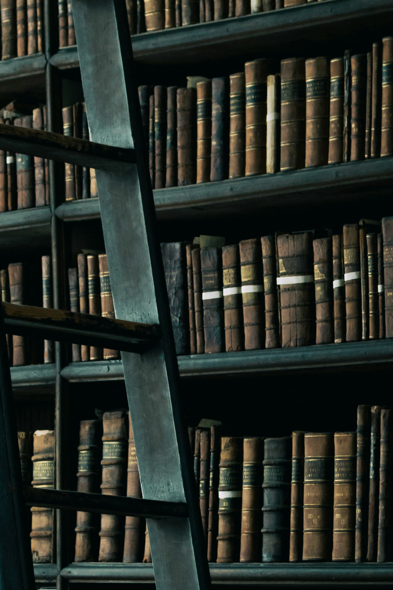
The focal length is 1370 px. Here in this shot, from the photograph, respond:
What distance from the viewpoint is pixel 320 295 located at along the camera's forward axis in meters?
2.22

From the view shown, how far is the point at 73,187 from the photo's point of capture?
2477mm

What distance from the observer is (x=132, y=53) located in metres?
1.82

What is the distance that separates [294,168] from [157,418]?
0.77 m

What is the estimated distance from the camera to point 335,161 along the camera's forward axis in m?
2.25

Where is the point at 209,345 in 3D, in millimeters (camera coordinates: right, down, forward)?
(21, 84, 2312)

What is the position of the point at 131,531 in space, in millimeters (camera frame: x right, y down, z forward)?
(-112, 399, 2304)

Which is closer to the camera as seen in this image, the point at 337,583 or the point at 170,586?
the point at 170,586

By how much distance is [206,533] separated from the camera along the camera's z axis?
2.26m

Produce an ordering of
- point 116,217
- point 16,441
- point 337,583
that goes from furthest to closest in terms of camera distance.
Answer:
point 337,583 → point 116,217 → point 16,441

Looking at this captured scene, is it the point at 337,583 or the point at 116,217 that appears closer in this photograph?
the point at 116,217

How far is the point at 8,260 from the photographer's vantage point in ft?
9.49

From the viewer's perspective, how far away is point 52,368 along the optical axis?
2.43 metres

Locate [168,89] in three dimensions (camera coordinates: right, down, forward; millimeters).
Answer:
(-46, -351, 2416)

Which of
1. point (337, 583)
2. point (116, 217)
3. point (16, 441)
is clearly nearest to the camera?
point (16, 441)

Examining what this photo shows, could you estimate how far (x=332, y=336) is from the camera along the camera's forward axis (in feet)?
7.26

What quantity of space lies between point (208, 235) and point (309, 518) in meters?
0.61

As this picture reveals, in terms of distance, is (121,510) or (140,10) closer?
(121,510)

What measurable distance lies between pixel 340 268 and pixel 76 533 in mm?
657

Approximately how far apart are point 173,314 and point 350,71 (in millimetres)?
498

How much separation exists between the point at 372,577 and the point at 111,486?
0.50 meters

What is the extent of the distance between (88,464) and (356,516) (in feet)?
1.71

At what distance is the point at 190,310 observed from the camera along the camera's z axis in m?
2.35
